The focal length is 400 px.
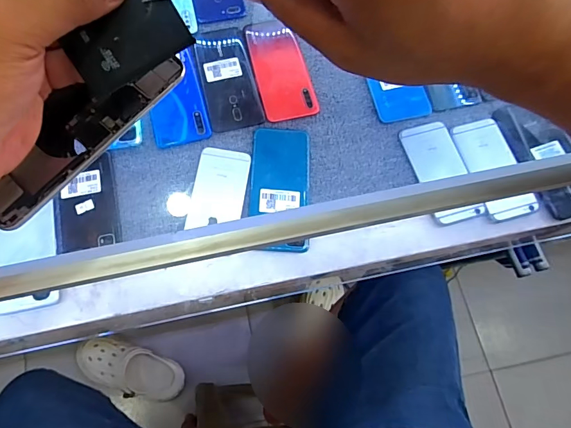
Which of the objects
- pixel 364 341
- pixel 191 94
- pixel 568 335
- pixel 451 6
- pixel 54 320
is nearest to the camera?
pixel 451 6

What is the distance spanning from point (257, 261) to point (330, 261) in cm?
8.9

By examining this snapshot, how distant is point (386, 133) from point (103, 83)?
42.8 centimetres

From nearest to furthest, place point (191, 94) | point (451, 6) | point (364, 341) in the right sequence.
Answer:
point (451, 6), point (191, 94), point (364, 341)

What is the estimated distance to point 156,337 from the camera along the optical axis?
1.017m

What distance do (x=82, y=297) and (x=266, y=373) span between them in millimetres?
721

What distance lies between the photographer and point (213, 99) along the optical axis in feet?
1.737

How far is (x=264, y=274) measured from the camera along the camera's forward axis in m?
0.492

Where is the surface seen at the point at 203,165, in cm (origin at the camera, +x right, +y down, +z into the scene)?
(-10.7, -6.4, 50.7)

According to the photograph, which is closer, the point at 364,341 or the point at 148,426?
the point at 364,341

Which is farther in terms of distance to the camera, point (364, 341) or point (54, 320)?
point (364, 341)

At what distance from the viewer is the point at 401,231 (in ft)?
1.722

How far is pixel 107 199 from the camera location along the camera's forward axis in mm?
485

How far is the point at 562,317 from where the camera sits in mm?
1192

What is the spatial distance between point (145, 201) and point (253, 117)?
18.0cm

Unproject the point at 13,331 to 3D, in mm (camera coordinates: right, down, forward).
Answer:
(-316, 137, 445)

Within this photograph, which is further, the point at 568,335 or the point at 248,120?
the point at 568,335

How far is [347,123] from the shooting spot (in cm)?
55.2

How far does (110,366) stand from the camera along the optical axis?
97.3 cm

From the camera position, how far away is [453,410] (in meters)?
0.568

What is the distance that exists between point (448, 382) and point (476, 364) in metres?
0.676

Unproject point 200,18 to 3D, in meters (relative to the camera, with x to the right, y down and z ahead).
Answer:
(-0.125, -0.288, 0.563)

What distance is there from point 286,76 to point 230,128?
0.357ft
